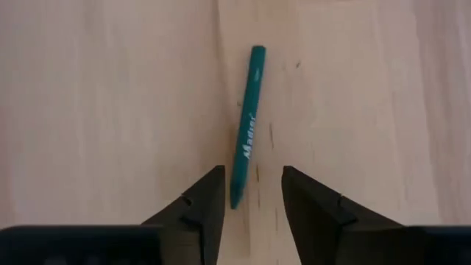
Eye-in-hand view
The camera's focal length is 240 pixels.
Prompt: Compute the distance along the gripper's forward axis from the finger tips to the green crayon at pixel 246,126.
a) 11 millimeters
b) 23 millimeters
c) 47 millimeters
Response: b

